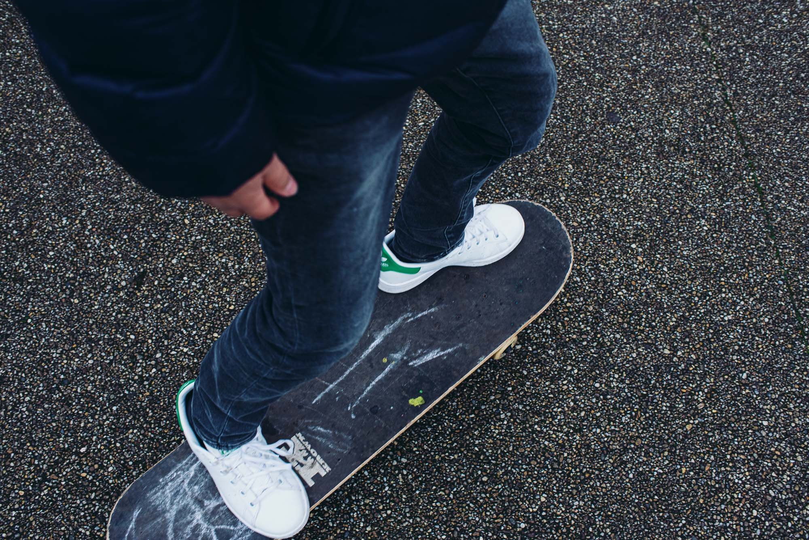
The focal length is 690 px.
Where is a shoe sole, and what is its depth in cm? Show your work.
Pixel: (428, 274)
Edges: (381, 290), (522, 240)
Size in pixels = √((522 - 381)² + (290 - 240)²) = 150 px
True size ≈ 22.8 cm
Distance = focal length · true size / size in pixels = 690 · 22.8 / 150 = 104.9 cm
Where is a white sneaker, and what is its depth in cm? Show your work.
Pixel: (470, 252)
Edges: (379, 283), (523, 221)
Size in pixels = √((523 - 379)² + (283 - 221)²) = 157 px
True size ≈ 24.2 cm
Distance = focal length · true size / size in pixels = 690 · 24.2 / 157 = 106.4 cm
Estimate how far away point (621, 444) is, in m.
1.001
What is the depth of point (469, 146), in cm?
82.8
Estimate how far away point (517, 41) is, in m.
0.707
